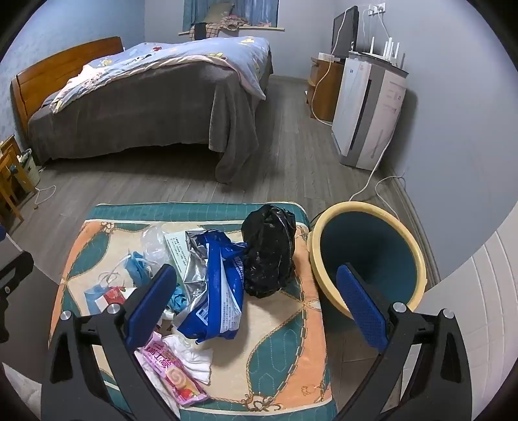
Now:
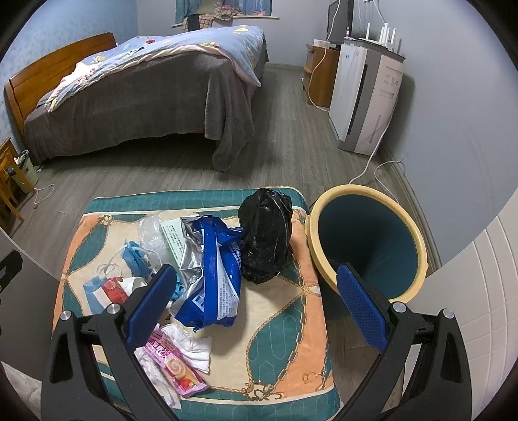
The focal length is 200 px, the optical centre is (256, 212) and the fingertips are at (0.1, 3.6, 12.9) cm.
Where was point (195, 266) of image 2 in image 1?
[198, 280]
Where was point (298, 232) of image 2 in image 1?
[301, 248]
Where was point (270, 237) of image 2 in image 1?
[274, 253]
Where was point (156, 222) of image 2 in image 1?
[160, 234]
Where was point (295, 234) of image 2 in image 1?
[297, 250]
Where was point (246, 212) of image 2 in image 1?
[250, 228]
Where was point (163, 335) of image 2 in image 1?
[164, 346]
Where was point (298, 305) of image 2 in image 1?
[299, 320]
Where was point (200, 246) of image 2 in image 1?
[204, 260]
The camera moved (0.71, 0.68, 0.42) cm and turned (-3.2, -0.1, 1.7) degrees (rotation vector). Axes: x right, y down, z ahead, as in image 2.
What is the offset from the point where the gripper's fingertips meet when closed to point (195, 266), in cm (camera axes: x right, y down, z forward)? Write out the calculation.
Same point in image 1: (198, 280)
Lens distortion: small
With the camera's turn undone = (198, 280) rotated by (3.2, 0.1, -1.7) degrees = (201, 269)
Shift in x = 201 - 195 = 6 px, too small to triangulate
Depth by eye ~ 24.4 cm
Right of the camera ~ -7.9 cm
Down from the camera ~ 7.1 cm
Offset = (right, down, depth) - fingertips = (-7.9, 7.1, 24.4) - (0.1, 3.6, 12.9) = (-8.0, 3.5, 11.5) cm
If I closed now, would that point be between the fingertips? no
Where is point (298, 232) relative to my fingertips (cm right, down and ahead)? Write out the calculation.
Same point in image 1: (301, 248)
Lens distortion: small
With the camera's turn undone = (301, 248) rotated by (3.2, 0.1, -1.7) degrees = (302, 235)
Shift in x = 302 - 298 = 4 px, too small to triangulate
Depth by eye ~ 33.7 cm
Right of the camera ~ 7.4 cm
Down from the camera ~ 3.5 cm
Offset = (right, down, depth) - fingertips = (7.4, 3.5, 33.7) - (0.1, 3.6, 12.9) = (7.3, -0.1, 20.8) cm
If I closed now, would that point be between the fingertips? no
